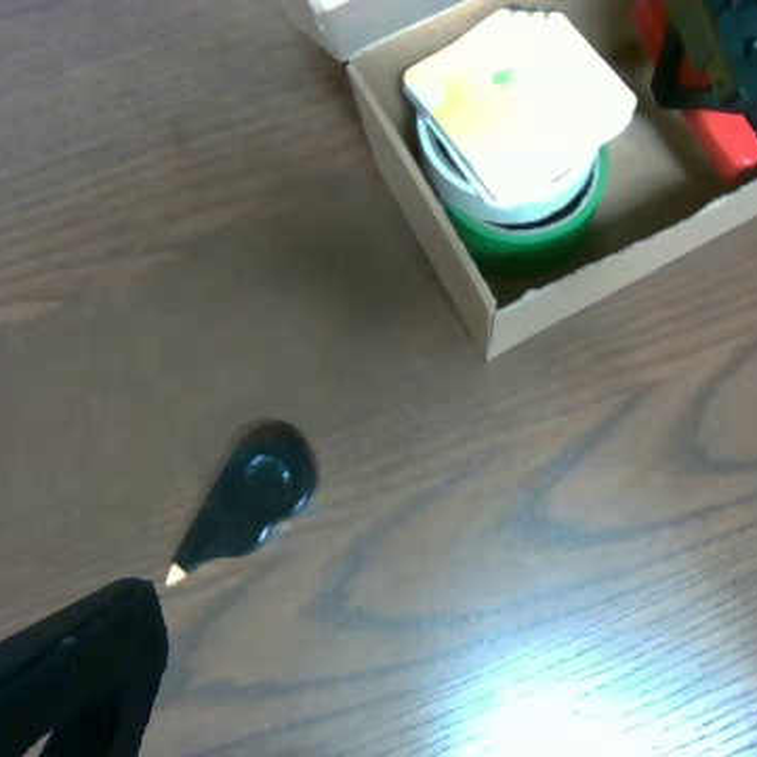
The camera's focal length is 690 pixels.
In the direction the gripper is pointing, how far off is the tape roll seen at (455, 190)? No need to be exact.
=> About 25 cm, forward only.
